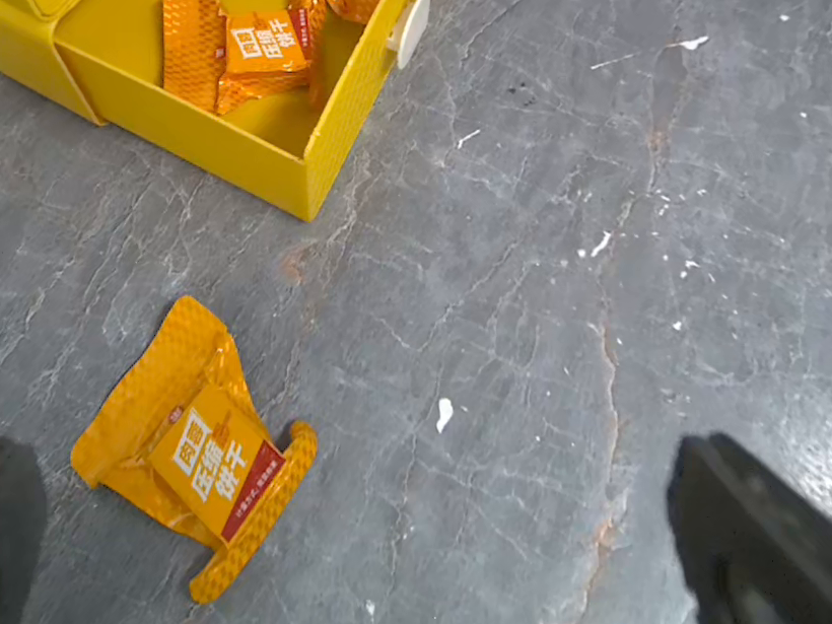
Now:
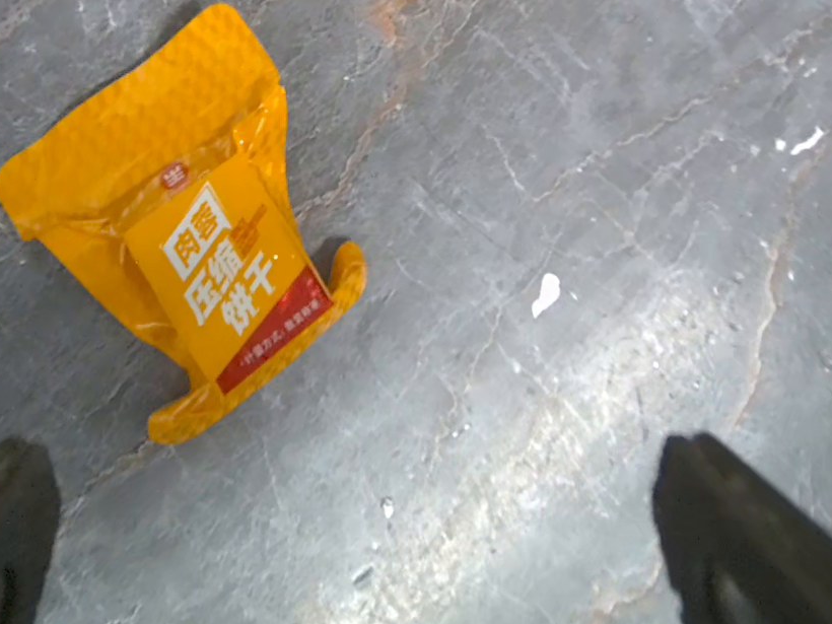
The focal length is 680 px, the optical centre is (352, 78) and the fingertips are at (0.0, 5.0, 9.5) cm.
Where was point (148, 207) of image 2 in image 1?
[162, 438]
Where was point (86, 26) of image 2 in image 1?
[109, 341]
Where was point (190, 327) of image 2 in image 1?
[200, 507]
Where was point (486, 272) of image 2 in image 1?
[397, 412]
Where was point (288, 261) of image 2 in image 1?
[252, 441]
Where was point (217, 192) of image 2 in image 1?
[199, 412]
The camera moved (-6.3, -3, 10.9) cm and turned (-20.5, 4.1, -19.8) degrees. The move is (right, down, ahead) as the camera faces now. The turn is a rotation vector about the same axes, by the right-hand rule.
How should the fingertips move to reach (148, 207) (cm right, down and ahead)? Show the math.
Match in image 1: (162, 438)
Lens distortion: small, but non-square pixels can throw off triangulation
Depth by eye ≈ 15.5 cm
Right of the camera ≈ -4.7 cm
Down from the camera ≈ 2.7 cm
From the fingertips = (right, down, depth) - fingertips = (-4.7, 2.7, 15.5) - (0.0, 5.0, 9.5) = (-4.7, -2.3, 6.0) cm
If I closed now, would that point be between the fingertips? no
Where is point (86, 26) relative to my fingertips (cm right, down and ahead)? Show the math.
Match in image 1: (109, 341)
Lens distortion: small, but non-square pixels can throw off triangulation
Depth by eye ≈ 17.3 cm
Right of the camera = (x - centre x) · depth / focal length = (86 - 352) · 17.3 / 680 = -6.8 cm
Down from the camera = (y - centre y) · depth / focal length = (26 - 78) · 17.3 / 680 = -1.3 cm
From the fingertips = (right, down, depth) - fingertips = (-6.8, -1.3, 17.3) - (0.0, 5.0, 9.5) = (-6.8, -6.3, 7.8) cm
If I closed now, would that point be between the fingertips? no
